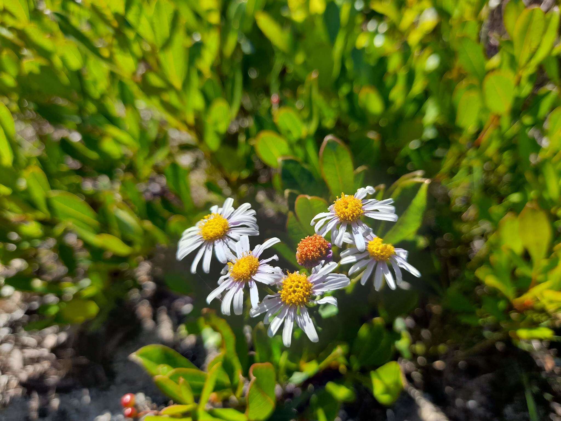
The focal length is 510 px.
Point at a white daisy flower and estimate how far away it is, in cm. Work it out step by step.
Position in the image: (298, 299)
Opposite edges: (267, 331), (337, 265)
Size in the image = sqrt((337 - 267)**2 + (331 - 265)**2) = 96 px
Real size ~ 2.4 cm
Distance = focal length * real size / size in the image = 510 * 2.4 / 96 = 12.8 cm
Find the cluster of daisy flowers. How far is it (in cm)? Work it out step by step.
Position in the image: (309, 256)
Opposite edges: (178, 258), (404, 250)
Size in the image = sqrt((404 - 178)**2 + (258 - 250)**2) = 226 px
Real size ~ 5.7 cm
Distance = focal length * real size / size in the image = 510 * 5.7 / 226 = 12.9 cm
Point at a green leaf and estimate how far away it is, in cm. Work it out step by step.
Position in the image: (160, 358)
Opposite edges: (131, 355), (204, 373)
Size in the image = sqrt((204 - 131)**2 + (373 - 355)**2) = 75 px
Real size ~ 2.2 cm
Distance = focal length * real size / size in the image = 510 * 2.2 / 75 = 15.0 cm
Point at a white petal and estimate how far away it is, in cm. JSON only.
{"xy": [288, 328], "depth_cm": 12.8}
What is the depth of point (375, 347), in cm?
15.1
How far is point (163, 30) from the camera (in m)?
0.17
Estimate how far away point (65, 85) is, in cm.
18.3
